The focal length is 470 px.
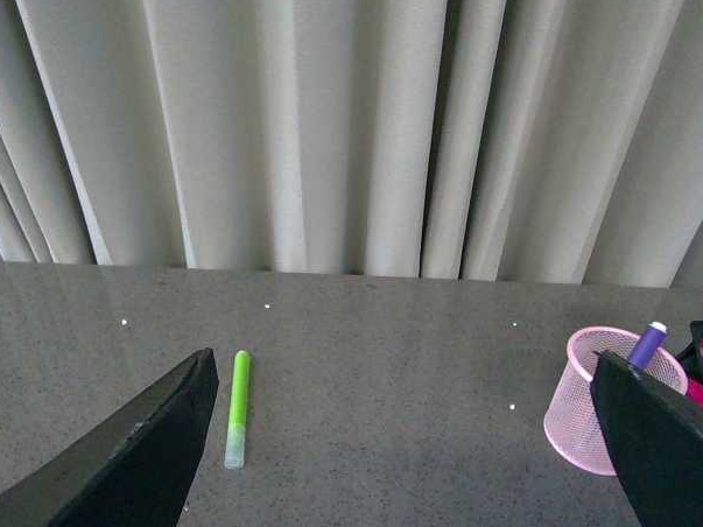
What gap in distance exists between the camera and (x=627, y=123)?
53.4 cm

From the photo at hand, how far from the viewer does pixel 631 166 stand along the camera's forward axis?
2.035 feet

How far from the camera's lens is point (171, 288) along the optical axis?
0.619m

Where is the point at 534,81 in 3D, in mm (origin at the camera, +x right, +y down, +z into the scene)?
(201, -200, 507)

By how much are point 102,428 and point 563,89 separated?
24.30 inches

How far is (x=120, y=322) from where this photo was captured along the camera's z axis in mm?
552

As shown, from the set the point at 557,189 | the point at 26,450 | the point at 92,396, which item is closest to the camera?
the point at 26,450

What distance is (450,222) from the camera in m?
0.620

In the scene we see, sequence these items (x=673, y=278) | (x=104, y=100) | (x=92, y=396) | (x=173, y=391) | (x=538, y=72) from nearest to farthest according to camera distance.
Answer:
(x=173, y=391) → (x=92, y=396) → (x=538, y=72) → (x=104, y=100) → (x=673, y=278)

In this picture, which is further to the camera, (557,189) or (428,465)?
(557,189)

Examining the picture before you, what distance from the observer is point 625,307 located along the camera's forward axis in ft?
2.059

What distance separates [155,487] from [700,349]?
0.525 m

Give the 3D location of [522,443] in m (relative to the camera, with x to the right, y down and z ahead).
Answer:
(0.159, 0.167, 0.424)

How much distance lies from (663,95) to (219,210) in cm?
58.1

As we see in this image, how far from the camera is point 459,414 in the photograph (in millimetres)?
451

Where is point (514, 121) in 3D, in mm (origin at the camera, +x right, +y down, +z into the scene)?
(190, -164, 538)

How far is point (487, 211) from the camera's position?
24.10 inches

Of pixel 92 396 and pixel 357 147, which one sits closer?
pixel 92 396

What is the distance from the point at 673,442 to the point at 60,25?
24.28 inches

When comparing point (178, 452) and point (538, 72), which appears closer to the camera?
point (178, 452)

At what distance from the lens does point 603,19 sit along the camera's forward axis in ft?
1.665

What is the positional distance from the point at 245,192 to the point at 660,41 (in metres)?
0.514

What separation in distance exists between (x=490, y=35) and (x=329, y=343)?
0.376m
